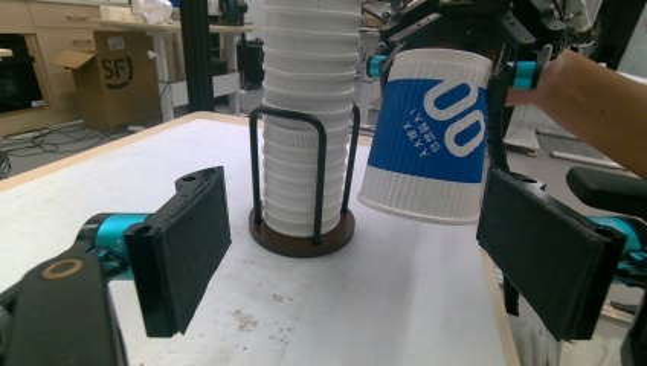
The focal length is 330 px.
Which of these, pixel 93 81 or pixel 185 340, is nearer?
pixel 185 340

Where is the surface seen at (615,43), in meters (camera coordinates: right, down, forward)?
(3.550, -1.693, 4.003)

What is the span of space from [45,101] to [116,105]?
500mm

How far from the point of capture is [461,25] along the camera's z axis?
0.24m

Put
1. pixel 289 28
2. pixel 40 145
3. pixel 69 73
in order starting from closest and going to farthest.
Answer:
1. pixel 289 28
2. pixel 40 145
3. pixel 69 73

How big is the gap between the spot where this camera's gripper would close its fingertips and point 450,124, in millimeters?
92

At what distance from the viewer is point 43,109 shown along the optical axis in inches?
88.48

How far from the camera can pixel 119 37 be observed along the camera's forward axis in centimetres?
214.4

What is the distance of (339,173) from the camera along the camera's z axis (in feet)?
0.97

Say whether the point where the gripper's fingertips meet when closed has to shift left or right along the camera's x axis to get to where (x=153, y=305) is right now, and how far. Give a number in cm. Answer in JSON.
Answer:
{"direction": "left", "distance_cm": 4.2}

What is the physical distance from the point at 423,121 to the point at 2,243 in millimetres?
360

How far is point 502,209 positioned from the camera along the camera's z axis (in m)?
0.08

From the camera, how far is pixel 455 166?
175 mm

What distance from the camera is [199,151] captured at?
1.654 ft

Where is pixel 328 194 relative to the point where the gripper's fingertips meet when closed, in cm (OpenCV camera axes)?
(-0.5, 0.3, 18.1)

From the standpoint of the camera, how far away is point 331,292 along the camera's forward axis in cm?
26.3

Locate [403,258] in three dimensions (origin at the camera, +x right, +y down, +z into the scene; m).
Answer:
(0.074, 0.071, 0.309)

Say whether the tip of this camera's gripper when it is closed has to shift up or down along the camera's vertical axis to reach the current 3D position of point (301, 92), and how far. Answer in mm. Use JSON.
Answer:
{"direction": "up", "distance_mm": 76}

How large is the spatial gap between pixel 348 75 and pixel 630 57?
17.412 ft

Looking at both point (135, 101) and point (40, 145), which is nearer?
point (40, 145)

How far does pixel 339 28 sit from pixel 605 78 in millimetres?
246

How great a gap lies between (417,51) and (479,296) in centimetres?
20.4

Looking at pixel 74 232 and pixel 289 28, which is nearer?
pixel 289 28

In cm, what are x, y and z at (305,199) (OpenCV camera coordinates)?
(-1.5, 1.4, 28.9)

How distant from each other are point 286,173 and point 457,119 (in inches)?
5.94

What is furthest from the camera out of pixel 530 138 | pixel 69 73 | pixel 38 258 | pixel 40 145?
pixel 530 138

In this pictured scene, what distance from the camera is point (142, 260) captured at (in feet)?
0.20
